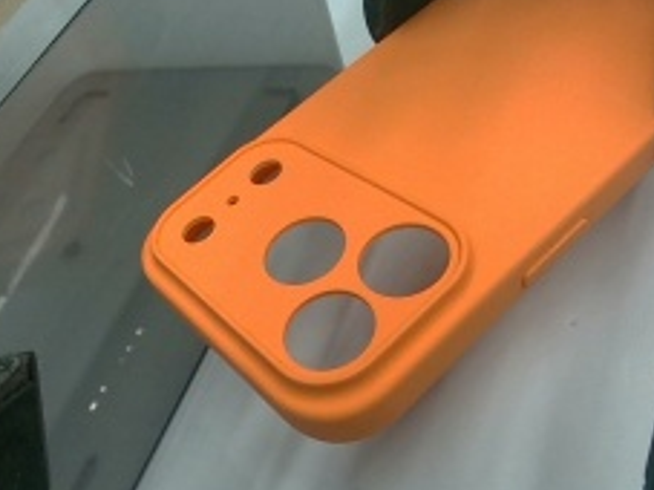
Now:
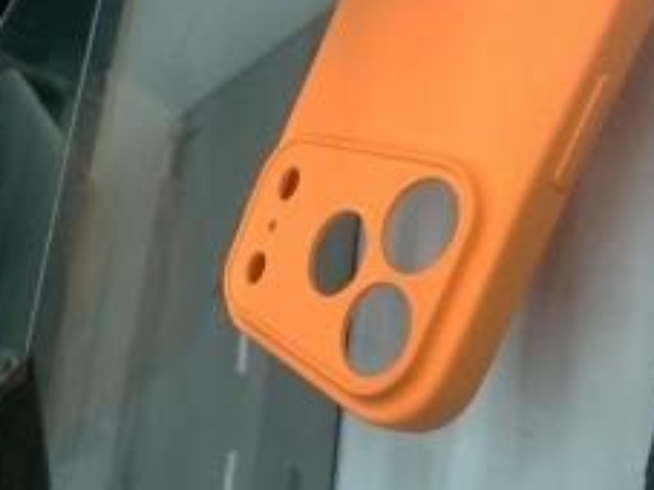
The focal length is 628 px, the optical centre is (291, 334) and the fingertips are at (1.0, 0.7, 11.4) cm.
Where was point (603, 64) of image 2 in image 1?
[586, 212]
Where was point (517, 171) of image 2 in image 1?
[504, 254]
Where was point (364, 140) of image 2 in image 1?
[365, 170]
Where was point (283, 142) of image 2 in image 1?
[269, 136]
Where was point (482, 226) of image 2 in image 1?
[467, 281]
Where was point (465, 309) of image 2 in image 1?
[424, 345]
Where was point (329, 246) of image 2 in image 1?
[295, 242]
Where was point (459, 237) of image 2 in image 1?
[444, 282]
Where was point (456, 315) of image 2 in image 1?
[418, 344]
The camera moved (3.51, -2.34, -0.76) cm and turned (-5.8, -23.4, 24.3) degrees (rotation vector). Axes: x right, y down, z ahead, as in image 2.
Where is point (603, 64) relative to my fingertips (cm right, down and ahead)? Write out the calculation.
In image 1: (586, 212)
Lens distortion: small
Without the rotation = (586, 212) rotated by (5.8, 23.4, -24.3) degrees = (877, -131)
Disparity in x = 877 - 603 = 274 px
Pixels from centre = 877 - 291 = 586 px
Depth = (focal length × move right - pixels from centre × move ahead) / disparity = (628 × 3.51 - 586 × (-0.76)) / 274 = (2204.28 - (-445.36)) / 274 = 2649.64 / 274 = 9.7 cm
Right of the camera = (x - centre x) × depth / focal length = (603 - 291) × 9.7 / 628 = 4.8 cm
Down from the camera = (y - centre y) × depth / focal length = (64 - 334) × 9.7 / 628 = -4.2 cm
From the fingertips = (right, down, depth) - fingertips = (4.8, -4.2, 9.7) - (1.0, 0.7, 11.4) = (3.8, -4.9, -1.7) cm
Would closing now pinch that exact spot? no
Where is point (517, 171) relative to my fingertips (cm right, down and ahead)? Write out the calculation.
In image 1: (504, 254)
Lens distortion: small
Without the rotation = (504, 254) rotated by (5.8, 23.4, -24.3) degrees = (771, -9)
Disparity in x = 771 - 517 = 254 px
Pixels from centre = 771 - 291 = 480 px
Depth = (focal length × move right - pixels from centre × move ahead) / disparity = (628 × 3.51 - 480 × (-0.76)) / 254 = (2204.28 - (-364.8)) / 254 = 2569.08 / 254 = 10.1 cm
Right of the camera = (x - centre x) × depth / focal length = (517 - 291) × 10.1 / 628 = 3.6 cm
Down from the camera = (y - centre y) × depth / focal length = (171 - 334) × 10.1 / 628 = -2.6 cm
From the fingertips = (right, down, depth) - fingertips = (3.6, -2.6, 10.1) - (1.0, 0.7, 11.4) = (2.6, -3.3, -1.3) cm
Would closing now pinch that exact spot? no
